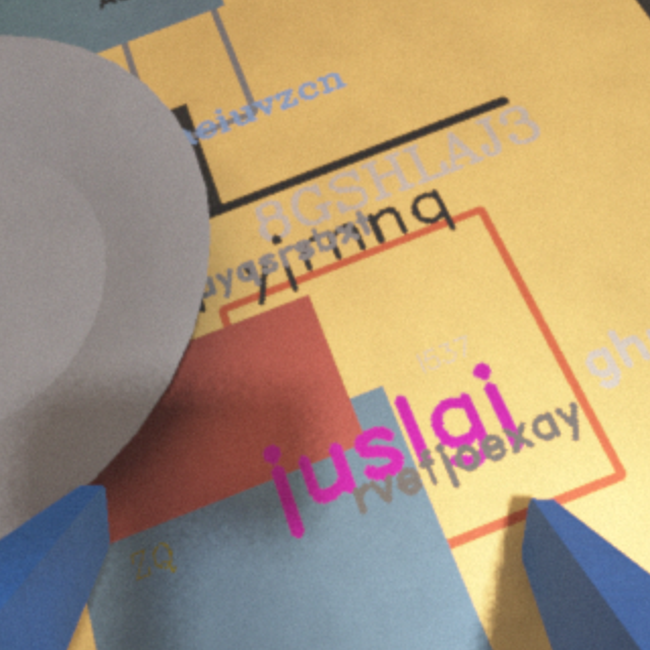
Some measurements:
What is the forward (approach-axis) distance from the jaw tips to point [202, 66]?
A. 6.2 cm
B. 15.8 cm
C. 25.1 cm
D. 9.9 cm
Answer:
D
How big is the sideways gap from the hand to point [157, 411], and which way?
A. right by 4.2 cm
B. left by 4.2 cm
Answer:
B
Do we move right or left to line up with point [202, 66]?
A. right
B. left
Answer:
B
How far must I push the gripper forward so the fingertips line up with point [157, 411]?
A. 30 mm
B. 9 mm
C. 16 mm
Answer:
A
